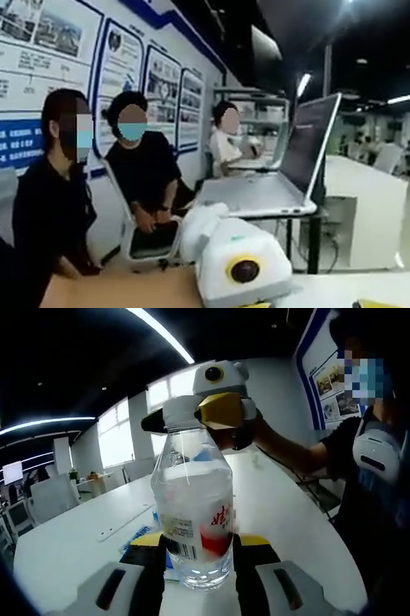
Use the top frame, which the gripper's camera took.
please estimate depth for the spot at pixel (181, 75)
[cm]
355.5
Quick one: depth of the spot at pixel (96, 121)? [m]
2.008
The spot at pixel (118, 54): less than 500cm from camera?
yes
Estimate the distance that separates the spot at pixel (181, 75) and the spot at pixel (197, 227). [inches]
139.1
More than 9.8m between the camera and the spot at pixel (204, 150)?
no
